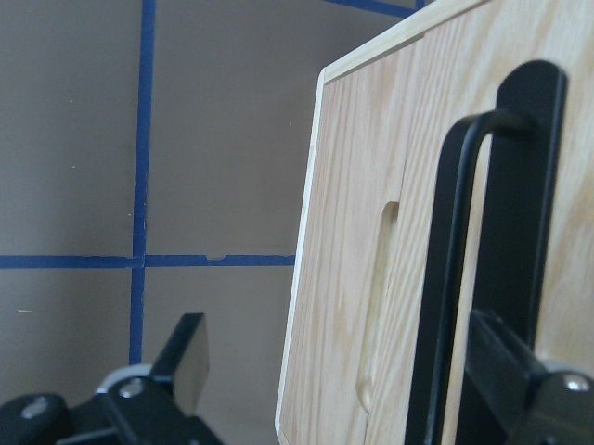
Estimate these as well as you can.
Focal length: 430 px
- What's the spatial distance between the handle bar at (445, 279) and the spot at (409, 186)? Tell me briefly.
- 92 mm or so.
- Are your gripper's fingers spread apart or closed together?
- The gripper's fingers are spread apart.
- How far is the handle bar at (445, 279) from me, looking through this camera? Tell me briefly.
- About 146 mm.
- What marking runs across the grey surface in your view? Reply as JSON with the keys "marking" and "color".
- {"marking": "crossing straight lines", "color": "blue"}
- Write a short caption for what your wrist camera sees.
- A robot gripper reaches toward a black handle on a pale wooden panel, with a grey surface crossed by blue lines beyond it.
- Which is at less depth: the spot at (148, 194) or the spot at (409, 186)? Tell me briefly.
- The spot at (409, 186), it seems.
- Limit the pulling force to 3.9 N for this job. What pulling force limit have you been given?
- The pulling force limit is 3.9 N.
